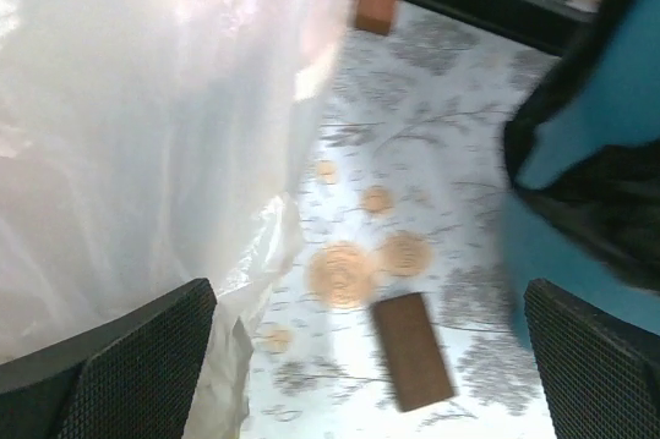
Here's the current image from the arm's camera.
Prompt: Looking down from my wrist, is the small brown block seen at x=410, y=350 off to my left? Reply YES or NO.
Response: NO.

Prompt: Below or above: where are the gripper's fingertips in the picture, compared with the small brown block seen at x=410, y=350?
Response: Above.

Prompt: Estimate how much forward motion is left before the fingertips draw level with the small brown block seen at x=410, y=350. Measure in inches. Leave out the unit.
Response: 1.8

